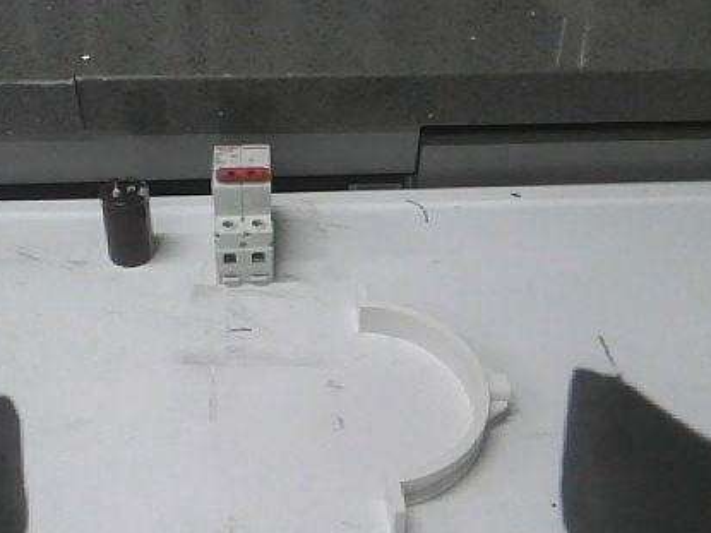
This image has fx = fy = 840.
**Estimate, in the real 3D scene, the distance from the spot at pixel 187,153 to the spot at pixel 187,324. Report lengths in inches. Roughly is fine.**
5 inches.

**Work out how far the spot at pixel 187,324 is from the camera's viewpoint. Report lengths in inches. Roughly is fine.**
19 inches.

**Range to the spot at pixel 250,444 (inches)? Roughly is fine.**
17 inches.

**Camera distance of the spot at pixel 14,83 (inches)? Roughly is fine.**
20 inches.

